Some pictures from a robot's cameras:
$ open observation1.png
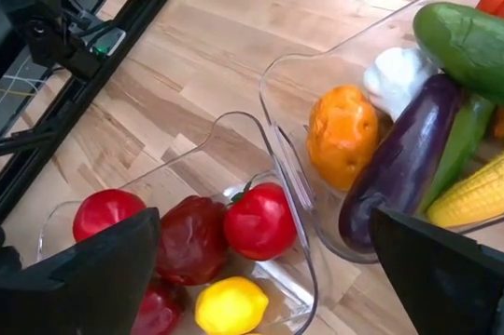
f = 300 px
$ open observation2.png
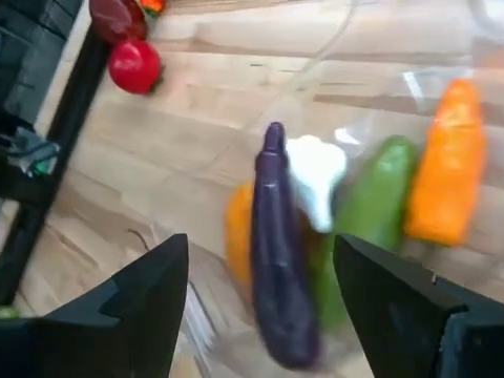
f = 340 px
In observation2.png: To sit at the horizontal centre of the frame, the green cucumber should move left.
